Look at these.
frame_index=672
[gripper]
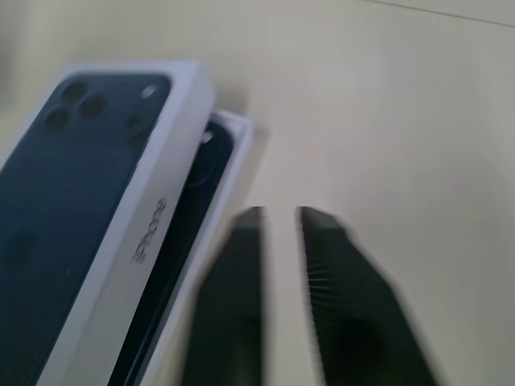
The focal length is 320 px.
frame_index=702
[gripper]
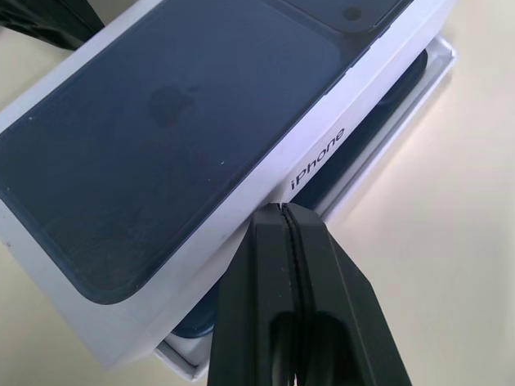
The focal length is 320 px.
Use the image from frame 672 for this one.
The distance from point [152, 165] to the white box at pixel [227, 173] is 6 cm.
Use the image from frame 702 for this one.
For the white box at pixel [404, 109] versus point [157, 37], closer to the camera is point [157, 37].
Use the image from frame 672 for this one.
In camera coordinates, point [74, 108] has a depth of 15 cm.
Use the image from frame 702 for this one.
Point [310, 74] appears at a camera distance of 10 cm.
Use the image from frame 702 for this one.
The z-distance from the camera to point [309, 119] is 10 cm.
